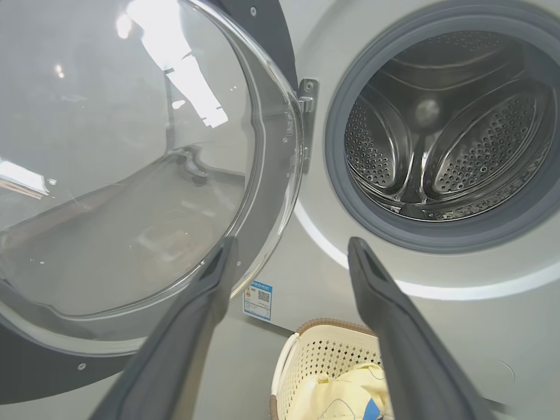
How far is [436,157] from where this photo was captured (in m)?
0.68

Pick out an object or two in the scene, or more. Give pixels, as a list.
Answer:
- washing machine door [93,174]

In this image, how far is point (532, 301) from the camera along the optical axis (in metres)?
0.39

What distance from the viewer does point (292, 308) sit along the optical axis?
58.4 cm

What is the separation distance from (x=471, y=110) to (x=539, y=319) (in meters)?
0.44

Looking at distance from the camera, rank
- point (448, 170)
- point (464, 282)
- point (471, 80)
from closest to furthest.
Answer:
point (464, 282), point (471, 80), point (448, 170)

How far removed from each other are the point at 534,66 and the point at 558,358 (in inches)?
17.36

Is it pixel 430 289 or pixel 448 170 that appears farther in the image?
pixel 448 170

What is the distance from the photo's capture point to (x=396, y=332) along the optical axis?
0.224 feet

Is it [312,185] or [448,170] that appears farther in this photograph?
[448,170]

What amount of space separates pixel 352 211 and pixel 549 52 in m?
0.30

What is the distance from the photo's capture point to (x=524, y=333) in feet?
1.38

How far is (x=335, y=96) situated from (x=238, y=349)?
52.0cm

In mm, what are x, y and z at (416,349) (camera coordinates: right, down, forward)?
(30, 31, 63)

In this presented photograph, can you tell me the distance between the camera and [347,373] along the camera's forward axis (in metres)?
0.50

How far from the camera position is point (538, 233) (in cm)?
37.2

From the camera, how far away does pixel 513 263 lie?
15.72 inches

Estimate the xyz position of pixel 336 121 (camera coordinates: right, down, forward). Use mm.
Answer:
(80, -125, 401)
